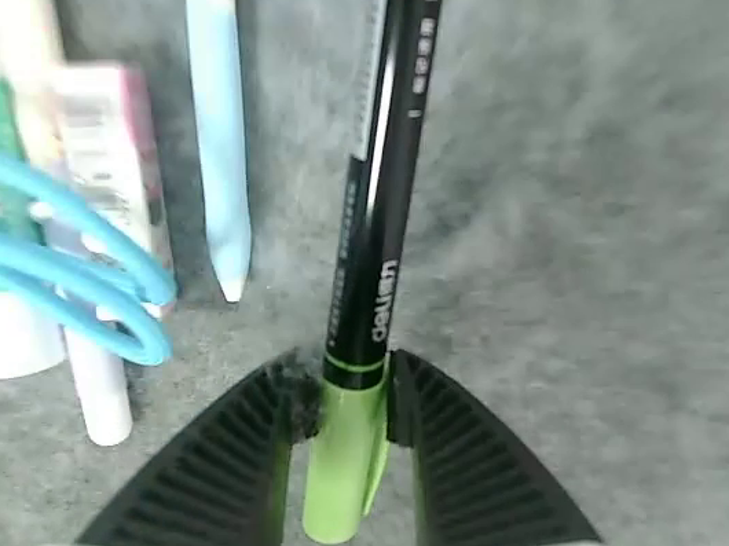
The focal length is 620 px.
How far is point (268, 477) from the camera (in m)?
0.095
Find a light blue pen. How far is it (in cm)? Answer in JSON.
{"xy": [215, 91], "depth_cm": 14.5}
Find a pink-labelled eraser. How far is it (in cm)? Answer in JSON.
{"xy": [98, 145], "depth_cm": 13.9}
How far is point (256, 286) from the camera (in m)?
0.166
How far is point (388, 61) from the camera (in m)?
0.098
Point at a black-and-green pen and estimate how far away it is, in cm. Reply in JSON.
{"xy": [385, 172], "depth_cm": 10.5}
